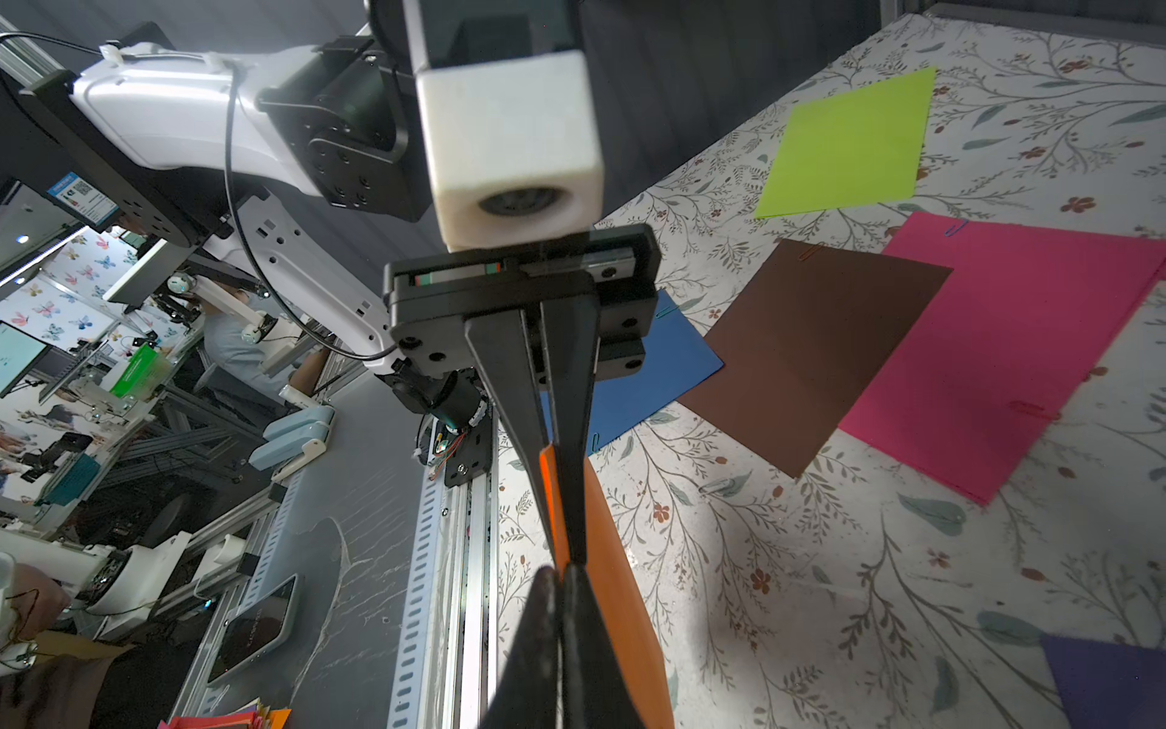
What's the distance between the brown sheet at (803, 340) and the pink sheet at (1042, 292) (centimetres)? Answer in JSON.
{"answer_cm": 14.9}
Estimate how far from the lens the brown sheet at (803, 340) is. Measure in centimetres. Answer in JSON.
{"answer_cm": 36.9}
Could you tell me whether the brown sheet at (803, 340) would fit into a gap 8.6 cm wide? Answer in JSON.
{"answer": false}
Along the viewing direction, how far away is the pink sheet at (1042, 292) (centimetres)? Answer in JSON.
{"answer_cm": 28.9}
